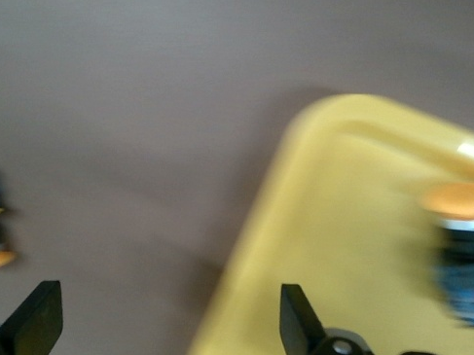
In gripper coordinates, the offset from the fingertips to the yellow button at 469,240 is 165 mm to the right, 5 mm up and 48 mm forward.
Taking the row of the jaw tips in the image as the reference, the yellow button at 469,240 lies above it.
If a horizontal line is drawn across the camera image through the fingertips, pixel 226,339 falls below it.
